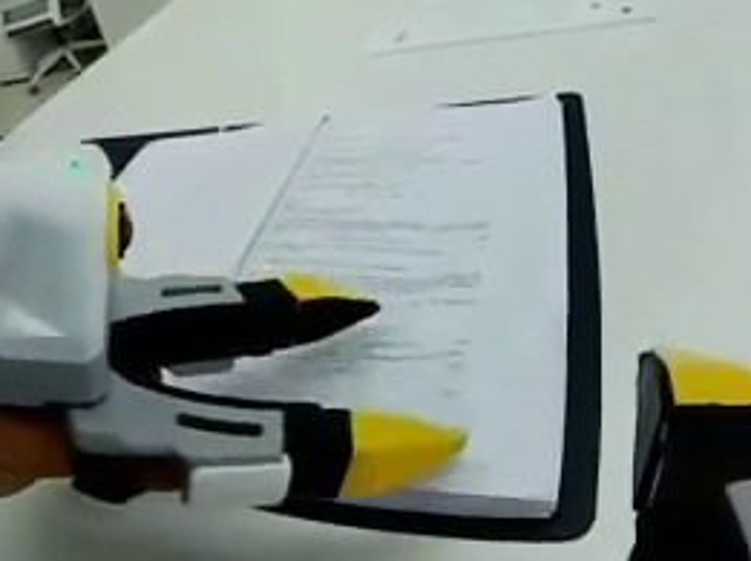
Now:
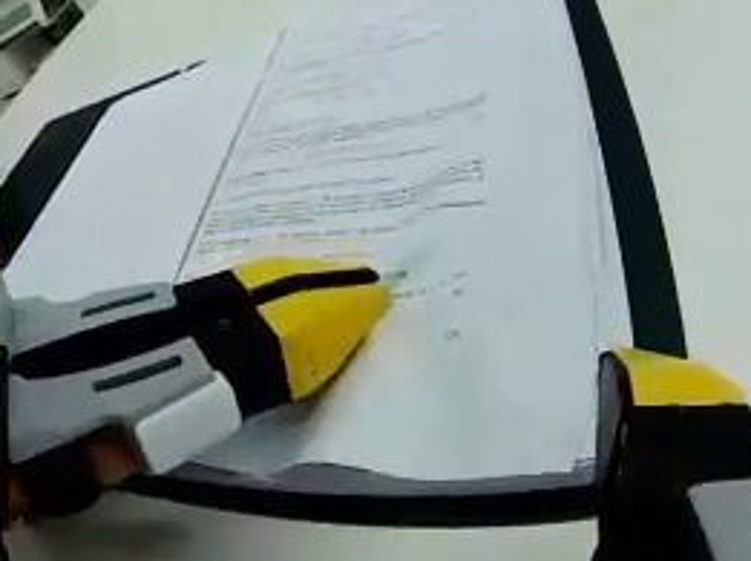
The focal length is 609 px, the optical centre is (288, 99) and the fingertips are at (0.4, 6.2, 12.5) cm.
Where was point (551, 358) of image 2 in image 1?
[521, 424]
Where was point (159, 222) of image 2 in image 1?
[196, 266]
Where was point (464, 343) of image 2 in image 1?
[456, 401]
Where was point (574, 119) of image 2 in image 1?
[554, 259]
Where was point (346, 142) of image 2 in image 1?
[369, 233]
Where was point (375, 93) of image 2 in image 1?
[398, 198]
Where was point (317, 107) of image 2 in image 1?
[348, 199]
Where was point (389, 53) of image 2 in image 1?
[414, 165]
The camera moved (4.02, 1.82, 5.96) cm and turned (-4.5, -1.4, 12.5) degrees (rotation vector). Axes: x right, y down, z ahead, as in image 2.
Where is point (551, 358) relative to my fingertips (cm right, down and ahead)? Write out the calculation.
Same point in image 1: (521, 424)
Lens distortion: too large to triangulate
Depth by eye ≈ 14.7 cm
Right of the camera ≈ 7.3 cm
Down from the camera ≈ 7.2 cm
Offset = (right, down, depth) - fingertips = (7.3, 7.2, 14.7) - (0.4, 6.2, 12.5) = (6.9, 1.0, 2.2) cm
Is that point where the fingertips would close? no
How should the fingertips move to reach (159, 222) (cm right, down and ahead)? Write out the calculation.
Same point in image 1: (196, 266)
Lens distortion: small
Corrected for the turn = (196, 266) rotated by (4.5, 1.4, -12.5) degrees = (245, 229)
Parallax in x = 245 - 159 = 86 px
Pixels from centre = 245 - 288 = -43 px
Depth = (focal length · move right - pixels from centre · move ahead) / parallax = (609 · 4.02 - (-43) · 5.96) / 86 = (2448.18 - (-256.28)) / 86 = 2704.46 / 86 = 31.4 cm
Right of the camera ≈ -6.8 cm
Down from the camera ≈ 6.6 cm
Offset = (right, down, depth) - fingertips = (-6.8, 6.6, 31.4) - (0.4, 6.2, 12.5) = (-7.2, 0.4, 18.9) cm
Is that point where the fingertips would close? no
